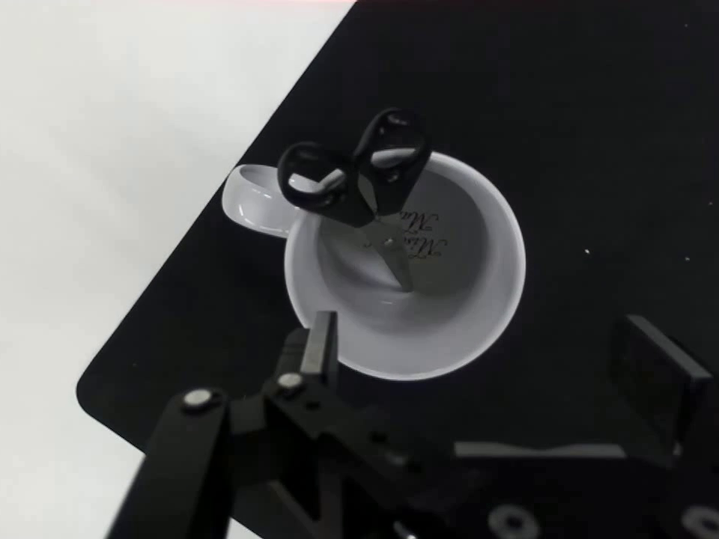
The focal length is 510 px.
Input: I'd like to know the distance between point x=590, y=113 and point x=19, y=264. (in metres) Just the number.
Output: 0.331
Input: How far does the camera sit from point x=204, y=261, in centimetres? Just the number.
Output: 29.7
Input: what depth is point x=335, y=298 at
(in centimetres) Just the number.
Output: 23.7
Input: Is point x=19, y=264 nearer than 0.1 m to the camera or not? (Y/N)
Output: N
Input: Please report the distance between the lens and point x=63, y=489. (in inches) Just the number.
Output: 13.7
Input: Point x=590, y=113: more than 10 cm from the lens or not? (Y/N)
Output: Y
